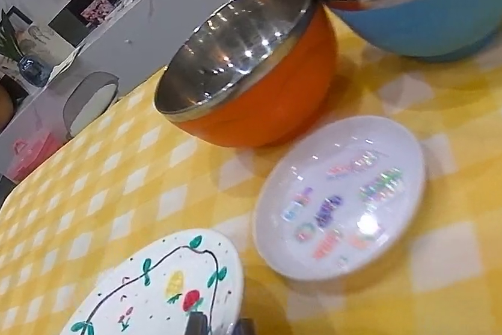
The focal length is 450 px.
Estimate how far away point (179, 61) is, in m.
0.300
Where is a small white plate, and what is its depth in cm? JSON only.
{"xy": [344, 193], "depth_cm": 21.7}
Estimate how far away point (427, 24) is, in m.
0.182
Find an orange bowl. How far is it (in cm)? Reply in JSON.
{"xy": [251, 80], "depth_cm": 21.8}
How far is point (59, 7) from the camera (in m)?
1.829
